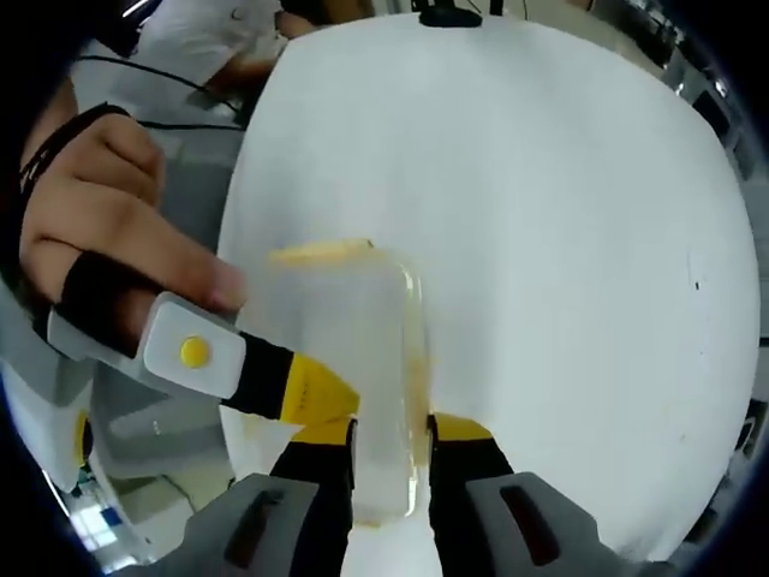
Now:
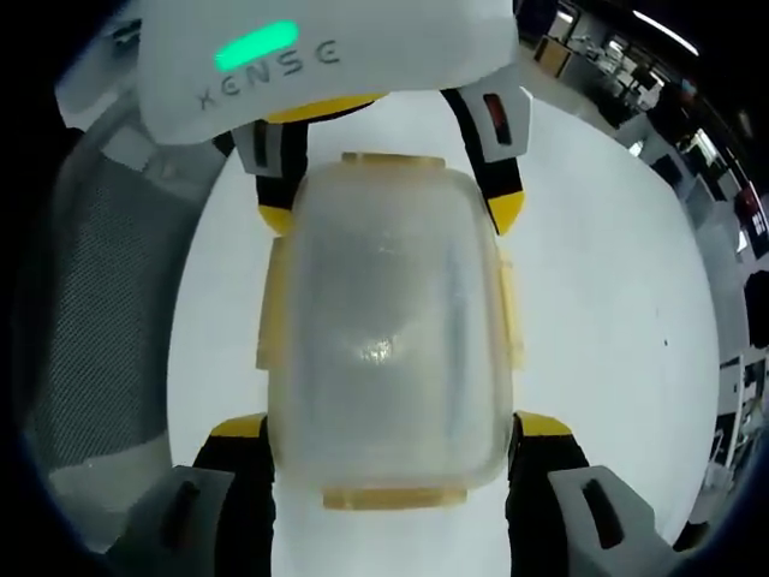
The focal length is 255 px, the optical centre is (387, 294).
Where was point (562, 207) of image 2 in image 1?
[566, 126]
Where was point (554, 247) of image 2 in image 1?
[553, 163]
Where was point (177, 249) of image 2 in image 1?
[215, 208]
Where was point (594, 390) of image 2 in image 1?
[602, 315]
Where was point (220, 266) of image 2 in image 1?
[250, 212]
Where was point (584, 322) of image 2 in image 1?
[589, 241]
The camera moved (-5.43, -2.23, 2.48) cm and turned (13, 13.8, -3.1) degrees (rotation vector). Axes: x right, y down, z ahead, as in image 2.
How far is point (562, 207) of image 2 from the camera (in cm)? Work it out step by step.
Same point in image 1: (566, 126)
Lens distortion: too large to triangulate
Depth by eye ≈ 23.3 cm
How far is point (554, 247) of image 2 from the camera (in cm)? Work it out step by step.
Same point in image 1: (553, 163)
Lens distortion: too large to triangulate
Depth by eye ≈ 21.3 cm
